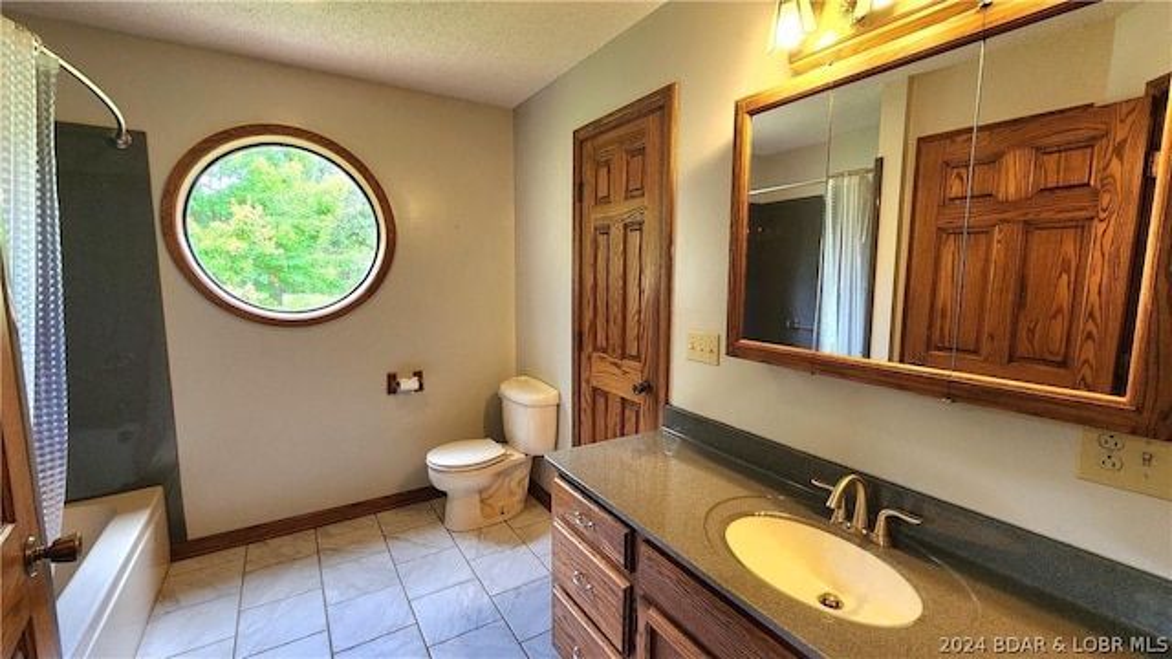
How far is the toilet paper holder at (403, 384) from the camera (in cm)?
273.4
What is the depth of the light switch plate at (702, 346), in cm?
171.1
